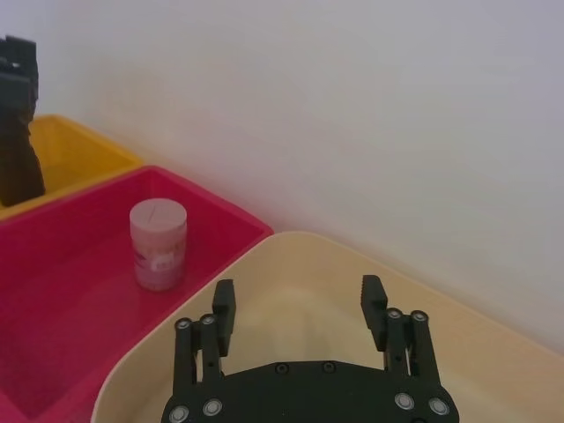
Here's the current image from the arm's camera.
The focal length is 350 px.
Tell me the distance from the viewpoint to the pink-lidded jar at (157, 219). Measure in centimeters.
30.9
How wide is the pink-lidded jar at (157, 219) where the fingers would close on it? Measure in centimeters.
4.5
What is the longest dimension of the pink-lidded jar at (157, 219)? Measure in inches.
3.5
